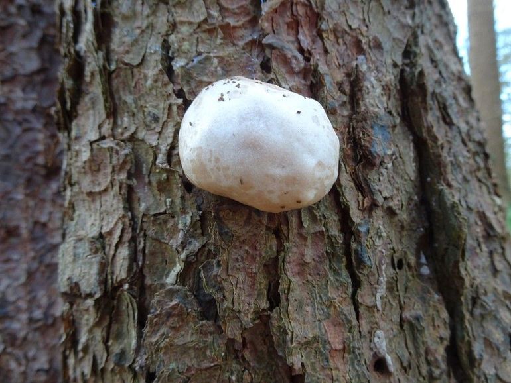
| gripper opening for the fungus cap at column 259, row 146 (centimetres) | 6.3 |
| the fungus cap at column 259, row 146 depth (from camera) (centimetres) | 15.7 |
